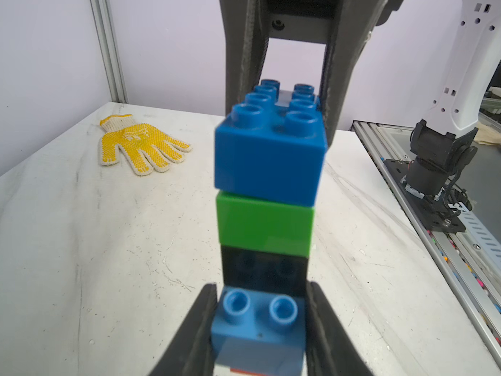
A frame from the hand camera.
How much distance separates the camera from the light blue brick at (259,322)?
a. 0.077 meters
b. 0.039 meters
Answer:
a.
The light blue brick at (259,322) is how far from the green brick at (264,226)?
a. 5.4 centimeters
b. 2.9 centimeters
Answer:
b.
